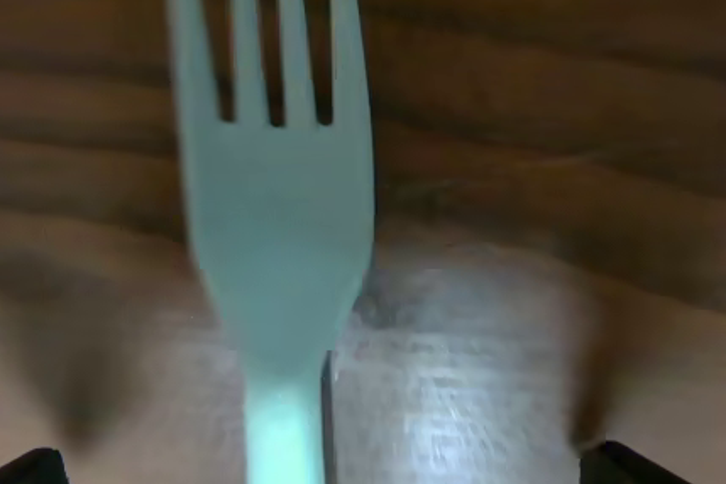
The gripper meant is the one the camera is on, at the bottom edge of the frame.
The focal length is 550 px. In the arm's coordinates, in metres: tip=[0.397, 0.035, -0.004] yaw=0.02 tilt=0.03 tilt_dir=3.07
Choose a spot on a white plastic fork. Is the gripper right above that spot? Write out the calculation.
White plastic fork: at (276, 180)
Where the gripper would land: (335, 446)
Offset right in the image: about -0.008 m
Offset up in the image: about 0.050 m
Image right, in the arm's axes = (cos(yaw), sin(yaw)) = (cos(0.02), sin(0.02)) = (1.000, 0.020)
Image up, in the arm's axes = (-sin(yaw), cos(yaw)) = (-0.020, 1.000)
Move = offset right * image right + offset up * image up = -0.008 * (1.000, 0.020) + 0.050 * (-0.020, 1.000) = (-0.009, 0.050) m
Goal = tip + move = (0.397, 0.035) + (-0.009, 0.050) = (0.388, 0.085) m
Distance to move = sqrt((-0.009)^2 + 0.050^2) = 0.051 m
Lined up (within 0.02 m)? 0.051 >= 0.02, so no
